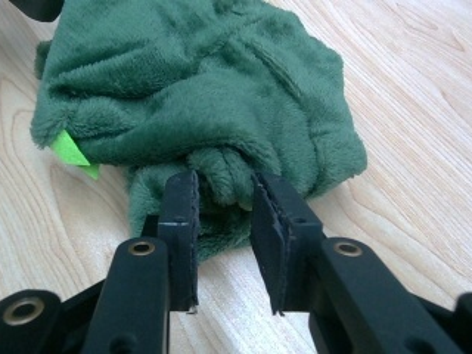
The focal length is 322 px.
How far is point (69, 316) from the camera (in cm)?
6.1
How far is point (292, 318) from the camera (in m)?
0.138
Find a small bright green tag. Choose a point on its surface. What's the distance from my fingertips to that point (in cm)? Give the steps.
Where the fingertips would meet: at (222, 195), depth ≈ 11.2 cm
Small bright green tag: at (71, 154), depth ≈ 12.5 cm
Forward = object depth − fingertip depth = 12.5 − 11.2 = 1.3 cm
Right of the fingertips ≈ -5.8 cm
Down from the fingertips ≈ -1.5 cm
Total distance = √(forward² + right² + down²) = √(1.3² + (-5.8)² + (-1.5)²) = 6.1 cm
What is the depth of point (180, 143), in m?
0.110
